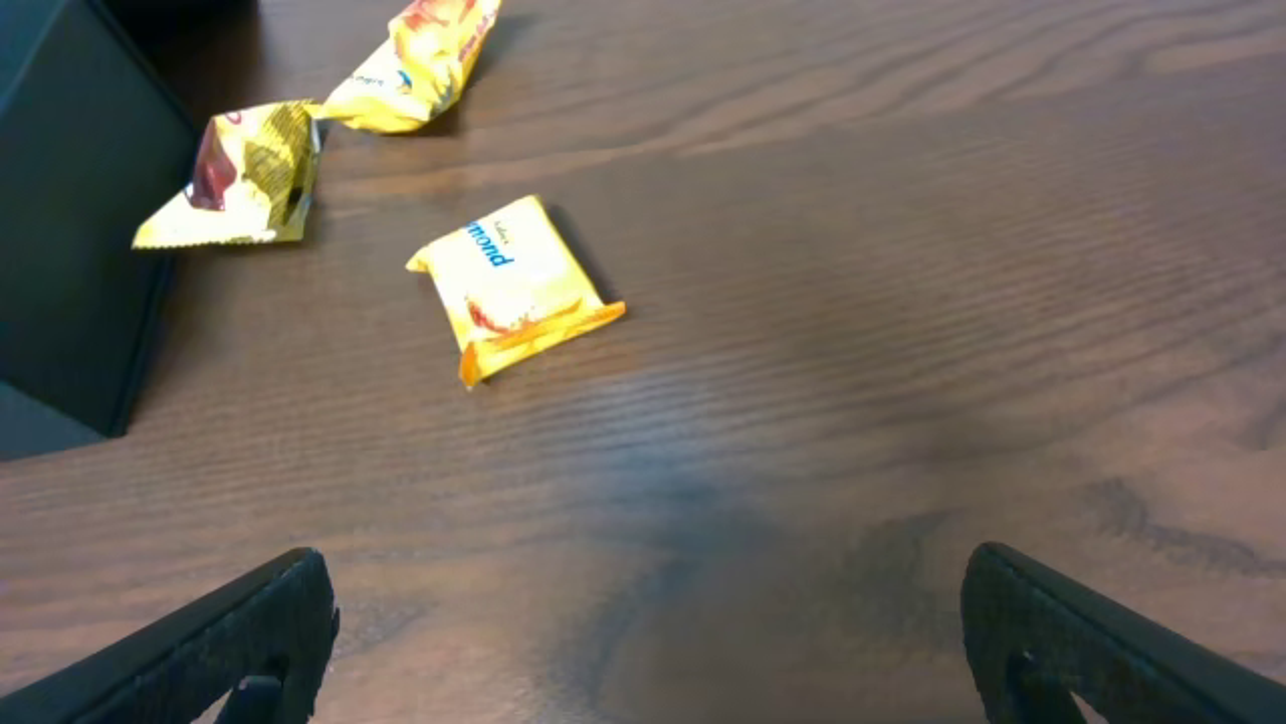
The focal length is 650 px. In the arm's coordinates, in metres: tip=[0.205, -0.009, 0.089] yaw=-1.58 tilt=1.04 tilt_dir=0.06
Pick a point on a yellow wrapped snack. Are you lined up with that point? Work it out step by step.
Yellow wrapped snack: pixel (511, 292)
Spot straight below the gripper: (675, 698)
Error right in the picture ≈ -0.053 m
Error up in the picture ≈ 0.124 m
Picture right, in the arm's axes = (cos(yaw), sin(yaw)) = (cos(-1.58), sin(-1.58)) = (-0.009, -1.000)
Picture up, in the arm's axes = (-sin(yaw), cos(yaw)) = (1.000, -0.009)
Move = error right × picture right + error up × picture up = -0.053 × (-0.009, -1.000) + 0.124 × (1.000, -0.009) = (0.124, 0.052) m
Target = tip + move = (0.205, -0.009) + (0.124, 0.052) = (0.329, 0.043) m
Distance to move = √(0.124² + 0.052²) = 0.134 m
Lined up (within 0.02 m)? 0.134 ≥ 0.02, so no
